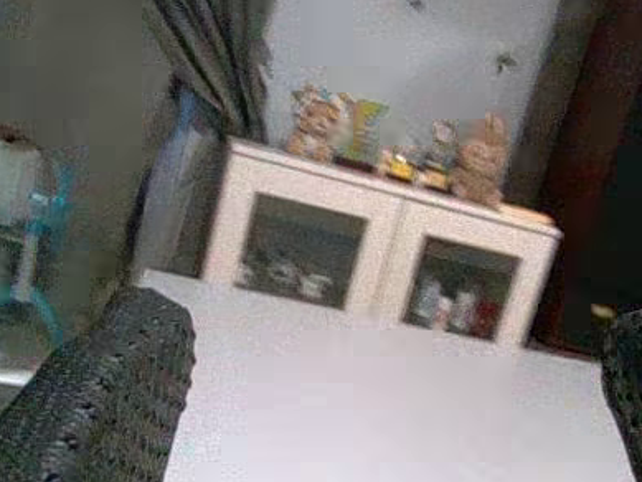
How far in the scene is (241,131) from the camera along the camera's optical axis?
1544 millimetres

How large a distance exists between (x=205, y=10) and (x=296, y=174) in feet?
1.497

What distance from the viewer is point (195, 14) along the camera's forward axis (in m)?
1.459

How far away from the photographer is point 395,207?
4.310 ft

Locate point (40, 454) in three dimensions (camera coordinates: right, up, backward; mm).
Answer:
(-27, -20, -64)

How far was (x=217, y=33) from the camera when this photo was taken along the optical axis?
4.836ft

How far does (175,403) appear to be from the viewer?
9.7cm

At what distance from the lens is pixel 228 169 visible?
1.243 meters

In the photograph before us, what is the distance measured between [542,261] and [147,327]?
4.581ft

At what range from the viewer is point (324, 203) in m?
1.288

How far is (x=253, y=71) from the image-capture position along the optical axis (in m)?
1.507

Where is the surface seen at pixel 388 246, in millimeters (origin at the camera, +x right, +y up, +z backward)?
(133, -13, -1333)

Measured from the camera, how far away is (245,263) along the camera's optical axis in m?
1.325

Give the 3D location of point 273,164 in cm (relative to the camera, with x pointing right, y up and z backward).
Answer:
(-9.1, 14.1, -125.5)
